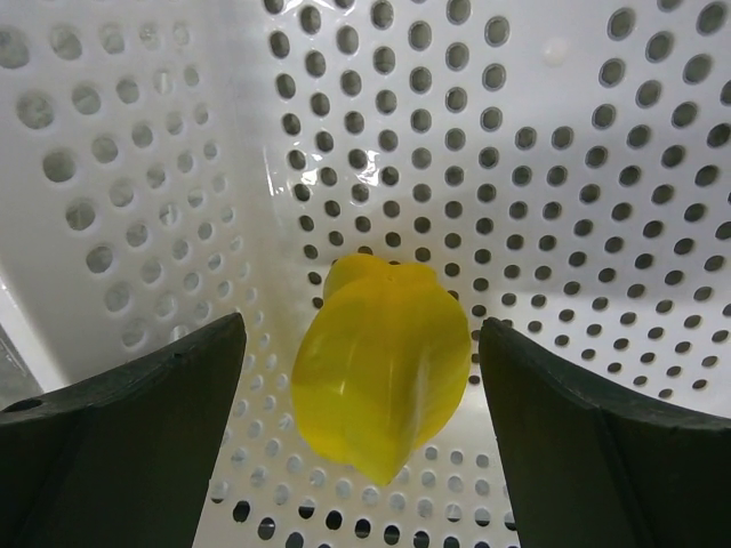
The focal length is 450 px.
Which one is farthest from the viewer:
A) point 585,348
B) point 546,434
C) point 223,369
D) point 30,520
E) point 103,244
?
point 585,348

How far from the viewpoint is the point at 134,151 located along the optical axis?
114mm

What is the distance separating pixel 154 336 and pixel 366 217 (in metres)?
0.078

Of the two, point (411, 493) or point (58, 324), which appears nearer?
point (58, 324)

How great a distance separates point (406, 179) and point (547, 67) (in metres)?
0.053

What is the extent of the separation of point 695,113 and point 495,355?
89 millimetres

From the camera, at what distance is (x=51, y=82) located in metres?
0.093

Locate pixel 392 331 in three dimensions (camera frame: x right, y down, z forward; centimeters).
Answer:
(0.6, 1.8, 13.7)

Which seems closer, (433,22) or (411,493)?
(433,22)

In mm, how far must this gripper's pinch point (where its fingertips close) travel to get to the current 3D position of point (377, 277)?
18

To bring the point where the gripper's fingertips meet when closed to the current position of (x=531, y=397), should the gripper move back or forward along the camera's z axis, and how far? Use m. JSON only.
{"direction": "back", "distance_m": 0.053}

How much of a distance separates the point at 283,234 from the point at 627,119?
11.9 cm

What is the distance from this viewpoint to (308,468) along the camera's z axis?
18.1cm

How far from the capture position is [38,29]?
3.51 inches

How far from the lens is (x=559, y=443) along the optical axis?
0.082m

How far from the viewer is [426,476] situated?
0.606ft

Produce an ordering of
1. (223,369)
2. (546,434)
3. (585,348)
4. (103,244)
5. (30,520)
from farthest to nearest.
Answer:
(585,348)
(223,369)
(103,244)
(546,434)
(30,520)

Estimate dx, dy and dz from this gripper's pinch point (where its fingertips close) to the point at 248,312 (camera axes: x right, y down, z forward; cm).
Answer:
(-4.2, -0.3, 1.9)

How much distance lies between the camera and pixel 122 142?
0.111m

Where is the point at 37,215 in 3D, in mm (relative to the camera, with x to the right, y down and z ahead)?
(-70, -12, 93)

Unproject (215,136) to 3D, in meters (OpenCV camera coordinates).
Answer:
(-0.050, -0.042, 0.140)

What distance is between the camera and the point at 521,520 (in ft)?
0.343

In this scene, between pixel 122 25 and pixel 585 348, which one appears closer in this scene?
pixel 122 25

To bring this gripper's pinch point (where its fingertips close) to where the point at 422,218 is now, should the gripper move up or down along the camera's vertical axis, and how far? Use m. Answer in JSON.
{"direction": "up", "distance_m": 0.037}

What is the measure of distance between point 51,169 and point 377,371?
0.319 ft

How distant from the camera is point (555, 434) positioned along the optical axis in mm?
84

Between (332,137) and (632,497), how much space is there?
0.124m
